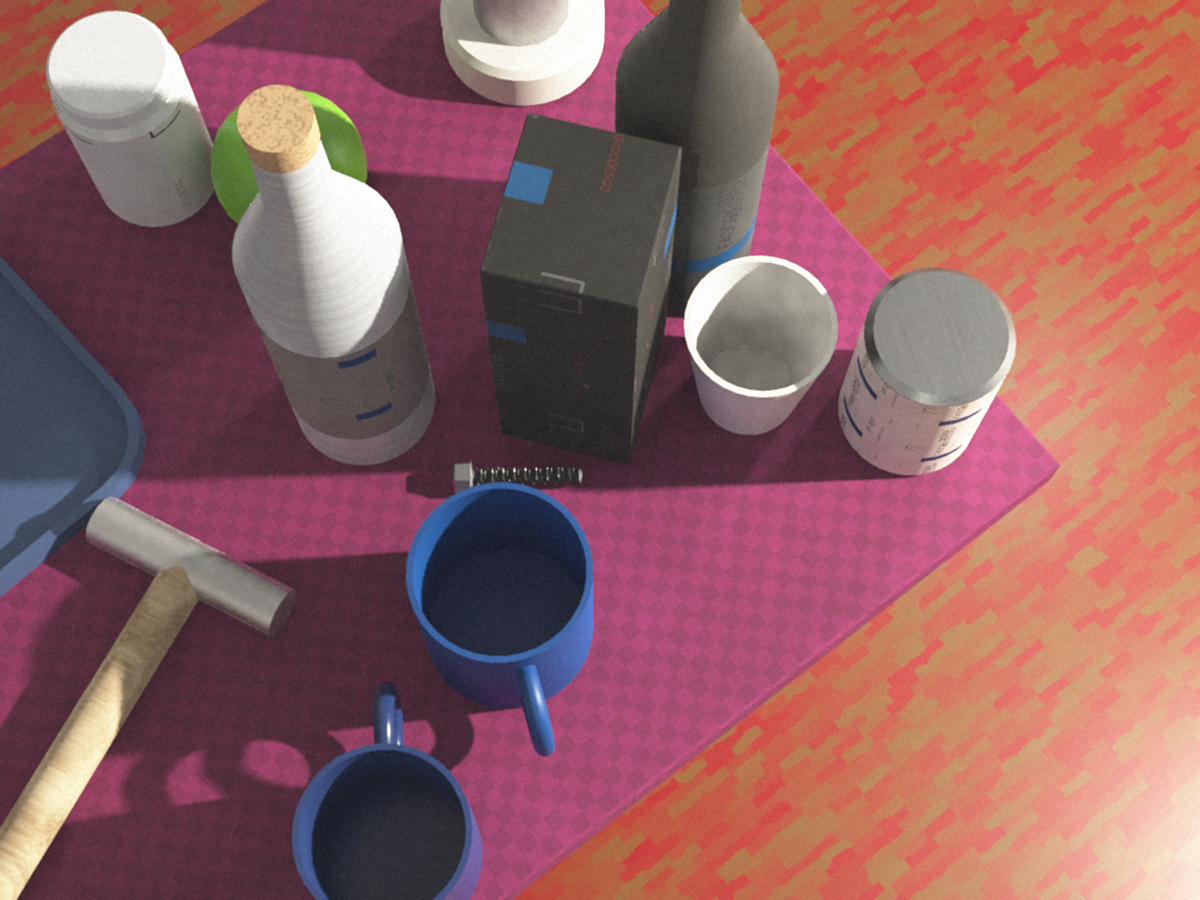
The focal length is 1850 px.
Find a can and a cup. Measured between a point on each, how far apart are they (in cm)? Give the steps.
Can: pixel (925, 370), depth: about 89.2 cm
Cup: pixel (758, 340), depth: about 100.6 cm
Difference across the image: about 7.4 cm
Depth difference = 100.6 - 89.2 = 11.4 cm
Distance = sqrt(difference across the image^2 + depth difference^2) = sqrt(7.4^2 + 11.4^2) = 13.6 cm
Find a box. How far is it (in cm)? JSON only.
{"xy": [579, 284], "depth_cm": 80.1}
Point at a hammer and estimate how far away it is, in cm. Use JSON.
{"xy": [130, 665], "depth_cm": 92.9}
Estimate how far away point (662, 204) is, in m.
0.815
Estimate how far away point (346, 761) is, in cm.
86.1
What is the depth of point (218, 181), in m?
0.987
